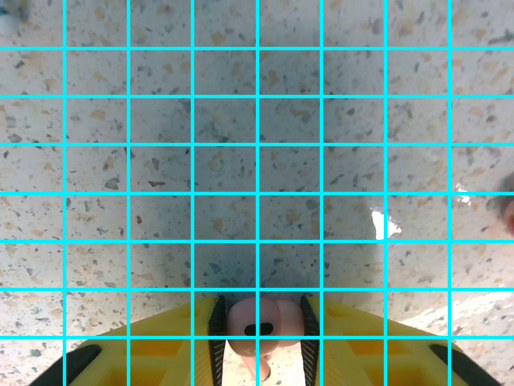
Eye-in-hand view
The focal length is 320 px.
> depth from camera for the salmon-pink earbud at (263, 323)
approx. 84 millimetres
